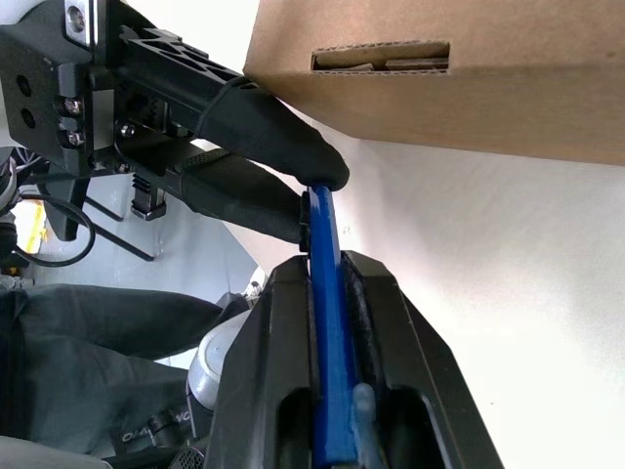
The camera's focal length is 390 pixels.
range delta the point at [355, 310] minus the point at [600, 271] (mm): -38
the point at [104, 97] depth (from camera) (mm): 114
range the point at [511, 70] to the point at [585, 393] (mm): 99
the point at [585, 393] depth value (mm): 112
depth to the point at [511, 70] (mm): 68
